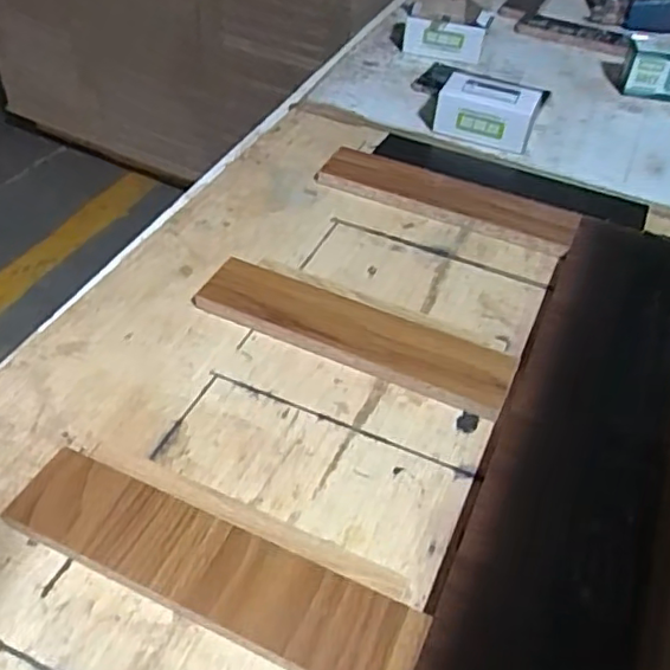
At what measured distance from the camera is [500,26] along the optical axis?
3.782 feet

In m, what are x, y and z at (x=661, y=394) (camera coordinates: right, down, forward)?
(0.254, 0.047, 0.555)

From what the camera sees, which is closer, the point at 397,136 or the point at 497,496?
the point at 497,496

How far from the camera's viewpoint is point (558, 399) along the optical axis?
0.560 meters

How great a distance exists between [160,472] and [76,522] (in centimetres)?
6.3

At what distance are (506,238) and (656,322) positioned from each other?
0.172 metres

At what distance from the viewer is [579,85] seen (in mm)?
1021

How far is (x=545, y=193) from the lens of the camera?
30.43 inches

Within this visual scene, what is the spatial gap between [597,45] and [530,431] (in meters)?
0.778

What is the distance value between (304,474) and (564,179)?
499mm

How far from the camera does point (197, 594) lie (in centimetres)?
42.4

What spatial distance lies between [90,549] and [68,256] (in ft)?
5.715

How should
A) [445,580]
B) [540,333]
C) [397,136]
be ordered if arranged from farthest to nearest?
[397,136], [540,333], [445,580]

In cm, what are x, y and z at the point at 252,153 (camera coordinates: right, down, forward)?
(-9.4, -20.8, 81.6)

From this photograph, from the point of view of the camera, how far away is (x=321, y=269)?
0.674 metres

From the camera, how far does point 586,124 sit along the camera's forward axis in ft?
3.025

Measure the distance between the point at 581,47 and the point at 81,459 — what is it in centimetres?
96.3

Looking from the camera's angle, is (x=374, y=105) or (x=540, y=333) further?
(x=374, y=105)

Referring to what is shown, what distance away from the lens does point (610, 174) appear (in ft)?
2.738

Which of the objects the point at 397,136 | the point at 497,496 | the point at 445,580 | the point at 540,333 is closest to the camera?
the point at 445,580

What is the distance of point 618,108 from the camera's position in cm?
96.4

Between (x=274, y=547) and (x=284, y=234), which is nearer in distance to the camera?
(x=274, y=547)

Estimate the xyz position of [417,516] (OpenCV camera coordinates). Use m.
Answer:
(0.056, 0.124, 0.488)
